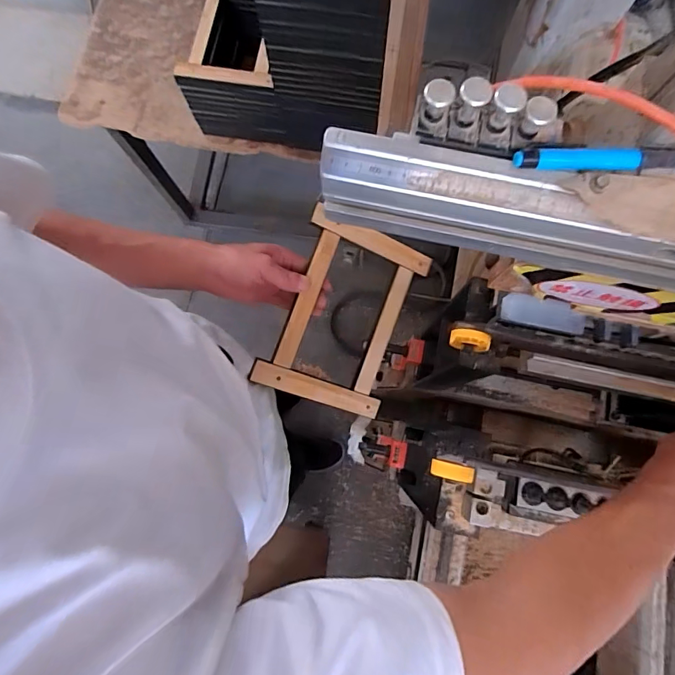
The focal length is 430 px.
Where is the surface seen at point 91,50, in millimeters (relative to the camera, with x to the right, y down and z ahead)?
(-589, -693, 1029)

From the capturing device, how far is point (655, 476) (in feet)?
1.227

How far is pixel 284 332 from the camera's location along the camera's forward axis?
552mm

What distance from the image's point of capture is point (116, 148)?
1857mm

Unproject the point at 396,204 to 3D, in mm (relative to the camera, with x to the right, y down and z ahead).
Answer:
(44, -97, 310)

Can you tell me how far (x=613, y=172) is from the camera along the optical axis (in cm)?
27.3

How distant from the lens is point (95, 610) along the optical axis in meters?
0.178

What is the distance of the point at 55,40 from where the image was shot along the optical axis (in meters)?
2.057

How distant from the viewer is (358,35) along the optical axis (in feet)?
2.015

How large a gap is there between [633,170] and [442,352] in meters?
0.517

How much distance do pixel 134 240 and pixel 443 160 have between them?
37.1 centimetres

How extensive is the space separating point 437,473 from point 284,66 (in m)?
0.673

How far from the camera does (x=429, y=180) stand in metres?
0.287

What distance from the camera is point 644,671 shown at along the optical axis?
1.155 meters

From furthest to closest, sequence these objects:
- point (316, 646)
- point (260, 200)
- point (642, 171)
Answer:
point (260, 200) → point (642, 171) → point (316, 646)

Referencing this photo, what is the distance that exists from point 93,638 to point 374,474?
1406 mm

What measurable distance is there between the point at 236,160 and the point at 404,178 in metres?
1.638

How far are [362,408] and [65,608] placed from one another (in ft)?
1.471

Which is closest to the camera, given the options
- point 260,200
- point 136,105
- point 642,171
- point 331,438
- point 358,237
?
point 642,171

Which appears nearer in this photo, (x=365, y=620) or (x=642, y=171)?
(x=365, y=620)

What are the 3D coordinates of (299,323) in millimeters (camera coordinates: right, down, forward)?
(-47, -19, 551)

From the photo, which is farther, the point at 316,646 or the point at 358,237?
the point at 358,237

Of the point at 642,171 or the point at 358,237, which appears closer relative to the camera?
the point at 642,171
